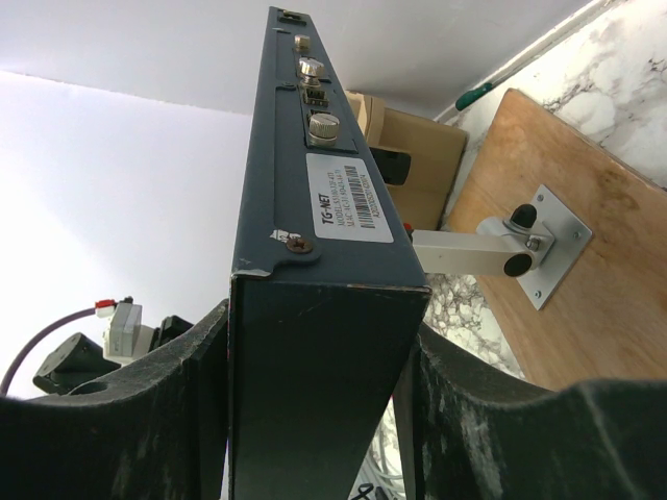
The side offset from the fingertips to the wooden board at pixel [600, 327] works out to 23.4 centimetres to the right.
